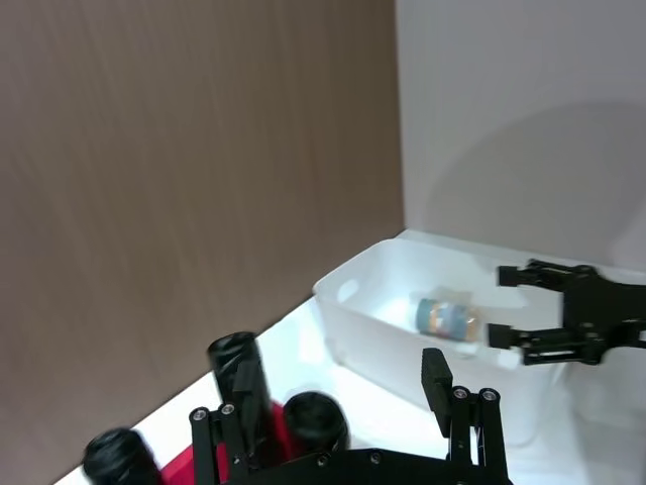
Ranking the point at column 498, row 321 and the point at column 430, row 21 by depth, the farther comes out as the point at column 430, row 21.
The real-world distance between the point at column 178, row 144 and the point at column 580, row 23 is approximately 24.3 in.
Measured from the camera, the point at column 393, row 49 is 30.8 in away.
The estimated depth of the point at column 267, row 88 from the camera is 22.6 in.
